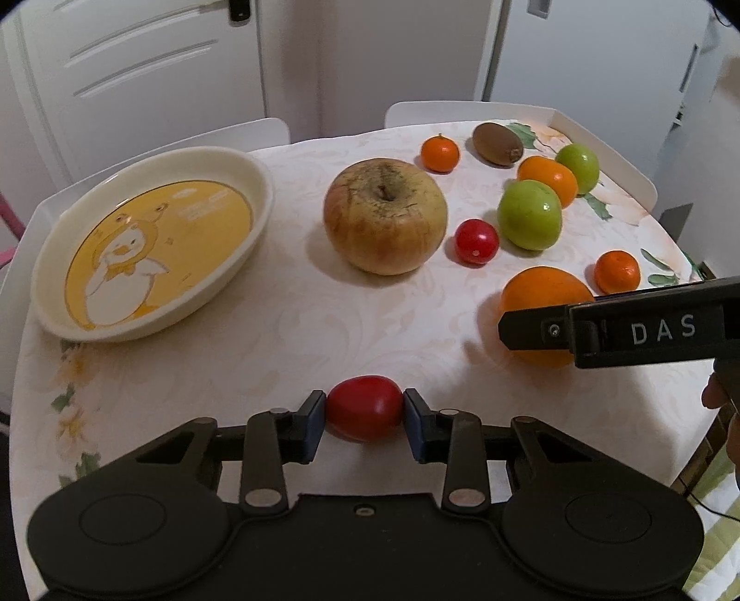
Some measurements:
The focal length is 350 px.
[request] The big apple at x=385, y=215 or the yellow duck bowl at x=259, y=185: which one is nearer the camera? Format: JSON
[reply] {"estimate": "big apple"}
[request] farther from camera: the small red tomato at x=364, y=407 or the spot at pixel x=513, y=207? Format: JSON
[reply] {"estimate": "spot at pixel x=513, y=207"}
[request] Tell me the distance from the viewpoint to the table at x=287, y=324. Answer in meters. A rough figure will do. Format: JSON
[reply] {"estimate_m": 0.19}
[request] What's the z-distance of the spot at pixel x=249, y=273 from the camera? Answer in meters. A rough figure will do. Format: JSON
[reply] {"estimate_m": 0.21}
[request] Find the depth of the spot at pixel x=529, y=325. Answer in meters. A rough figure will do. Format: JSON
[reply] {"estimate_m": 0.14}
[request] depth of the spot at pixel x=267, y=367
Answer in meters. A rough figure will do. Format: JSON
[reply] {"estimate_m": 0.18}
